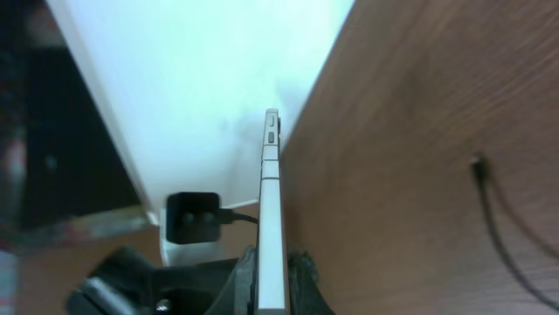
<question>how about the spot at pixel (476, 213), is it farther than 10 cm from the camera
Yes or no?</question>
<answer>yes</answer>
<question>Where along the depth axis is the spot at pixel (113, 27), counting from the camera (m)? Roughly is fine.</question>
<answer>It's 0.34 m away.</answer>
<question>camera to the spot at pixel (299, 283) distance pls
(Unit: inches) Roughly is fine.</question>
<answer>Somewhere near 3 in.</answer>
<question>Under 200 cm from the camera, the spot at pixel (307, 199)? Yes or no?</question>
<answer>yes</answer>
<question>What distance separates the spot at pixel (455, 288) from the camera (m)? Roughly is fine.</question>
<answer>Around 0.33 m.</answer>
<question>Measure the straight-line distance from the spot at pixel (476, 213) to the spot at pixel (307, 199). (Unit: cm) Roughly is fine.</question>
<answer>About 41 cm.</answer>
